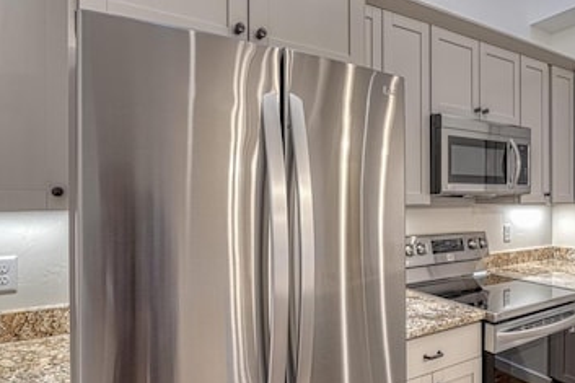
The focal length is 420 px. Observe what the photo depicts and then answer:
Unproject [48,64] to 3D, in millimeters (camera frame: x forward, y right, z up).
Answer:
(1377, -724, 393)

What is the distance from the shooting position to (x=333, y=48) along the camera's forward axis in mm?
1430

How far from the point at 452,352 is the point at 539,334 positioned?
555 millimetres

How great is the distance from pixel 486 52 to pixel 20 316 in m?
2.52

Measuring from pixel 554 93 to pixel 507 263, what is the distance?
1187 mm

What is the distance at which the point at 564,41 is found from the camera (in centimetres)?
305

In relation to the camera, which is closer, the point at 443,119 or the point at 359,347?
the point at 359,347

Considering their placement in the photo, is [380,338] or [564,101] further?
[564,101]

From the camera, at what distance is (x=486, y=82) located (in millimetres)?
2284

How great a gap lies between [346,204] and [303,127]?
262 millimetres

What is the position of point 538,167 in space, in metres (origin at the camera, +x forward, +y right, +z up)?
(2.52, 1.63, 0.16)

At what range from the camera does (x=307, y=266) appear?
3.50 feet

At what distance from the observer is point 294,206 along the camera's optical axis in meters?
1.08

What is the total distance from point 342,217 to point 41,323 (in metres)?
1.18

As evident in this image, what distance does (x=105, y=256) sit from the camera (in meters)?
0.94

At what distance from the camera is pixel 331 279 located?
45.9 inches

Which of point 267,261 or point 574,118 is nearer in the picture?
point 267,261

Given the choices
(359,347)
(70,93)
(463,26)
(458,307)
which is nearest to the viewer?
(70,93)

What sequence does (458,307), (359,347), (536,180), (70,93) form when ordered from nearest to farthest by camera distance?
(70,93)
(359,347)
(458,307)
(536,180)

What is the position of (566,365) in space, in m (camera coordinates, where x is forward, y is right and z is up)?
(2.02, 1.45, -0.90)

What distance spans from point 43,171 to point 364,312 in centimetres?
107

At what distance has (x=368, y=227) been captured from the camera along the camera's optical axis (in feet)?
4.06

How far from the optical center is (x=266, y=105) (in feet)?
3.49
